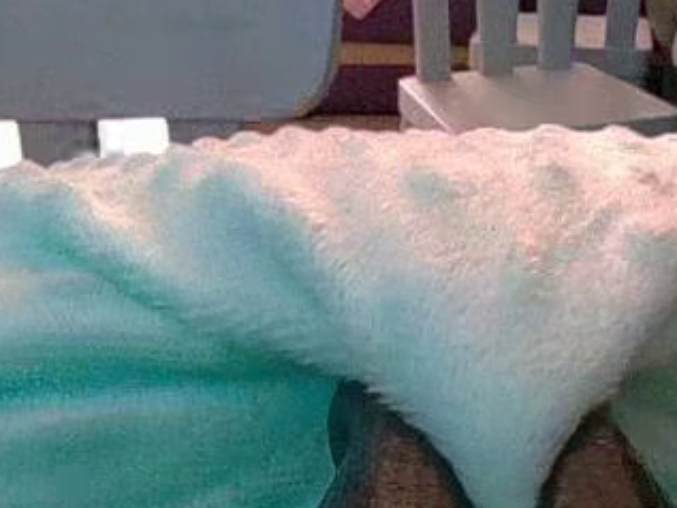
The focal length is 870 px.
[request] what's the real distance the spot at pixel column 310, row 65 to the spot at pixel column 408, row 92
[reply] Around 28.6 in
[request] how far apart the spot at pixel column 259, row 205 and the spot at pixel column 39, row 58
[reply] Around 18.8 in
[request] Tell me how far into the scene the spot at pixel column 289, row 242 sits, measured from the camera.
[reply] Around 3.7 in
